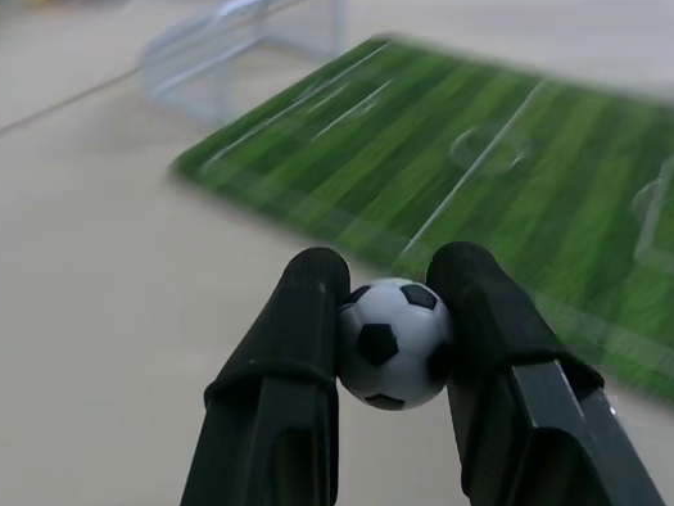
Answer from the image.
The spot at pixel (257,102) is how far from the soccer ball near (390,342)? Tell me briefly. Roughly 24.2 centimetres in a straight line.
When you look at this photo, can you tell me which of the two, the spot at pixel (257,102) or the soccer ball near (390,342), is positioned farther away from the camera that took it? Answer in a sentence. It would be the spot at pixel (257,102).
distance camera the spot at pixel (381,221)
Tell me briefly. 20.9 centimetres or so.
